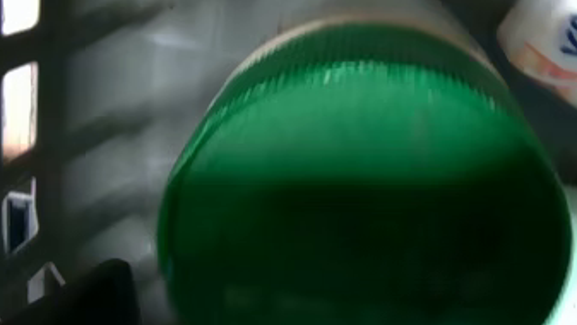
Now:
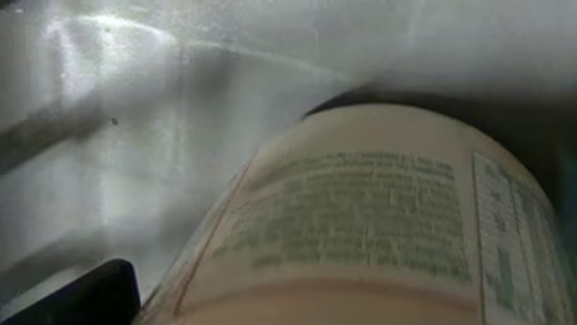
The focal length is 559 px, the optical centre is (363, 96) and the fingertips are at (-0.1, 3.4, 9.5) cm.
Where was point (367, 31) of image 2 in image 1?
out of view
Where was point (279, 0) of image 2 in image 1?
out of view
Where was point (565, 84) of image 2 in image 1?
out of view
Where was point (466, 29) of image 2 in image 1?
out of view
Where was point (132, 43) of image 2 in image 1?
out of view
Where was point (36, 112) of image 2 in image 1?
[113, 0]
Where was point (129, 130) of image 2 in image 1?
[180, 14]
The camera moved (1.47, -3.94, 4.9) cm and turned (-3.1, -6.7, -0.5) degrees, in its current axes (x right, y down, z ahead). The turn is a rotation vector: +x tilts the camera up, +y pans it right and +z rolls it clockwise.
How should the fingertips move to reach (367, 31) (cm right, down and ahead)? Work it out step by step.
In image 1: out of view, so can't triangulate
Depth ≈ 9.7 cm
Right of the camera = (x − centre x) × depth ÷ focal length = (367 − 363) × 9.7 ÷ 559 = 0.1 cm
Down from the camera = (y − centre y) × depth ÷ focal length = (31 − 96) × 9.7 ÷ 559 = -1.1 cm
From the fingertips = (right, down, depth) − fingertips = (0.1, -1.1, 9.7) − (-0.1, 3.4, 9.5) = (0.2, -4.5, 0.2) cm
Between the fingers? no
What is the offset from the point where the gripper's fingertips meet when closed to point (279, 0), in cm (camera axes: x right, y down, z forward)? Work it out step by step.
In image 1: out of view, so can't triangulate
Depth ≈ 9.7 cm
Right of the camera = (x − centre x) × depth ÷ focal length = (279 − 363) × 9.7 ÷ 559 = -1.5 cm
Down from the camera = (y − centre y) × depth ÷ focal length = (0 − 96) × 9.7 ÷ 559 = -1.7 cm
From the fingertips = (right, down, depth) − fingertips = (-1.5, -1.7, 9.7) − (-0.1, 3.4, 9.5) = (-1.4, -5.1, 0.2) cm
Between the fingers? no
